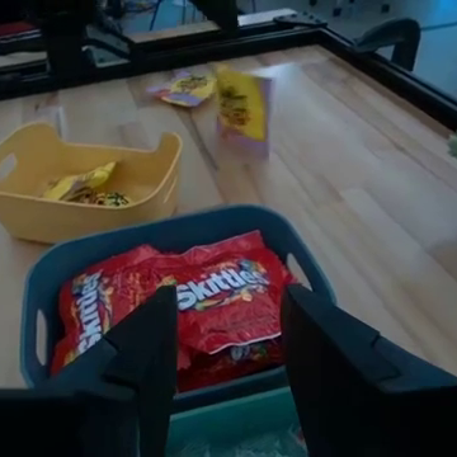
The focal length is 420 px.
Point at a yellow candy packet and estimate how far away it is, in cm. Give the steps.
Location: (243, 89)
Edge pixels: (240, 146), (244, 72)
Size in pixels = √((244 − 240)² + (146 − 72)²) = 74 px
Physical size ≈ 7.2 cm
Depth = focal length × physical size ÷ size in pixels = 420 × 7.2 ÷ 74 = 40.9 cm
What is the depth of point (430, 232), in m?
0.311
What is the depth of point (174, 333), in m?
0.091
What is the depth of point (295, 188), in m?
0.365
